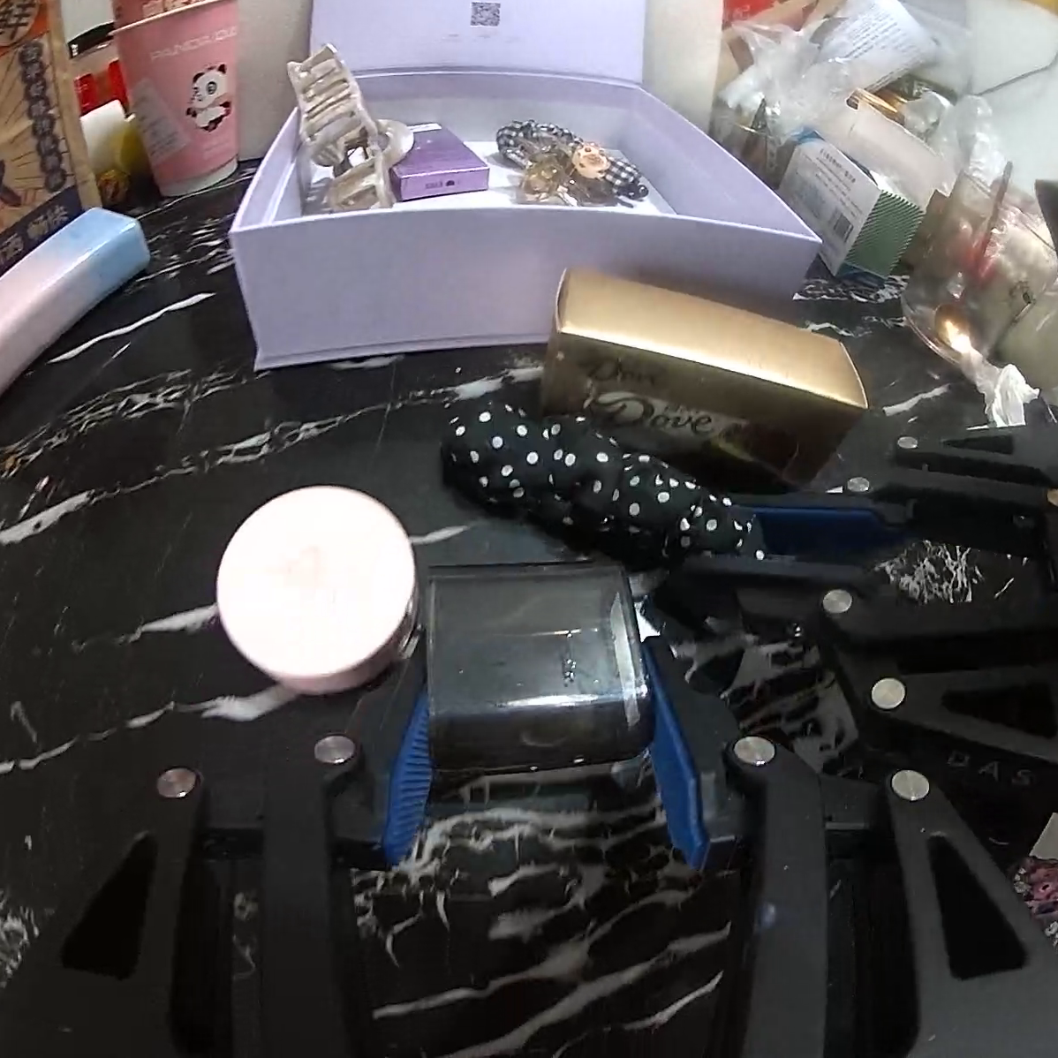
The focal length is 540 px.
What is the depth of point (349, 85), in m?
0.203
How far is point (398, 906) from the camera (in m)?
0.101
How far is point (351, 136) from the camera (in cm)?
20.7
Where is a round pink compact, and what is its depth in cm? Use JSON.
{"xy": [319, 589], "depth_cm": 11.9}
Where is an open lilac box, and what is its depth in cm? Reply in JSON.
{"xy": [523, 281], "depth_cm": 18.0}
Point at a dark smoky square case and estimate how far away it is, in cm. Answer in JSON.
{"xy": [532, 669], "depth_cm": 10.2}
